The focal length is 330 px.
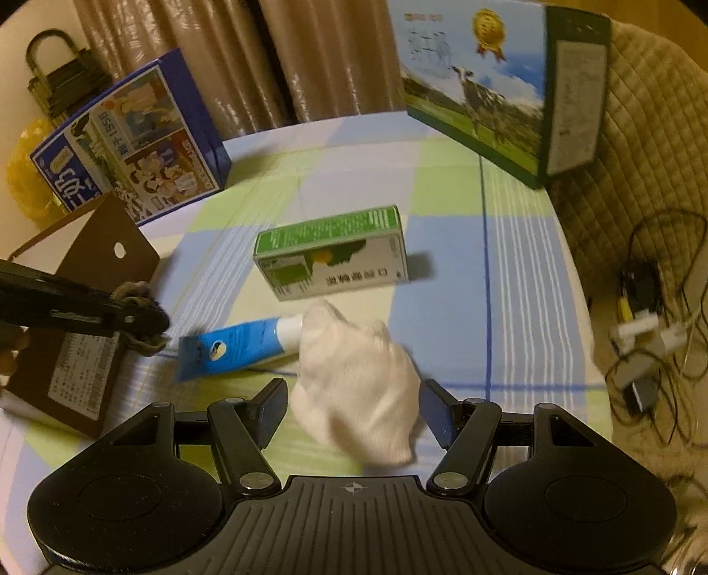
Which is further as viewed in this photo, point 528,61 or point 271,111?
point 271,111

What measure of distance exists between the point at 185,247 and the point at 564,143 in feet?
1.492

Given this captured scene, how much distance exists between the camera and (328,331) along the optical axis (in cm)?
19.2

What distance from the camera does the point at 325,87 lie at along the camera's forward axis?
4.085ft

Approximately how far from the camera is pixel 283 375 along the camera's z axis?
9.56 inches

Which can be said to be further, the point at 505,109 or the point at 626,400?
the point at 626,400

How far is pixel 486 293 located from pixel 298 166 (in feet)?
1.027

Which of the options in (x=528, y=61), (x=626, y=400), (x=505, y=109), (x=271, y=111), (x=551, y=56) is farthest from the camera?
(x=271, y=111)

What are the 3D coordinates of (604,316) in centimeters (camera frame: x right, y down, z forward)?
(49.0, 2.1, 51.3)

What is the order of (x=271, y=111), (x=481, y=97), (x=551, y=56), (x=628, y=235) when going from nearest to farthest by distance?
1. (x=551, y=56)
2. (x=481, y=97)
3. (x=628, y=235)
4. (x=271, y=111)

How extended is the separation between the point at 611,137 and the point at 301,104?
131.3cm

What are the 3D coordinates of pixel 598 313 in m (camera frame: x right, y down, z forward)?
(0.480, 0.016, 0.519)

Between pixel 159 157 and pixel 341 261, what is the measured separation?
33.3cm

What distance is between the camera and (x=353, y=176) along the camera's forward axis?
1.248ft

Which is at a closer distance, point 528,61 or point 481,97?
point 528,61

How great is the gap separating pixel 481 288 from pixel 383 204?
0.145 m

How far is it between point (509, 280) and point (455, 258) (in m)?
0.051

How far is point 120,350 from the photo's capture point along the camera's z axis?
0.289 metres

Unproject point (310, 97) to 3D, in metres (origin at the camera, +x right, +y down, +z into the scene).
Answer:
(-0.194, -0.933, 1.271)

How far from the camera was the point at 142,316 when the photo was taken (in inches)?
7.77

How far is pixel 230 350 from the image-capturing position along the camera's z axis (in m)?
0.253

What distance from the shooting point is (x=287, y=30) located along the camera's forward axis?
0.990 meters

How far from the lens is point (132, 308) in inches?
7.39
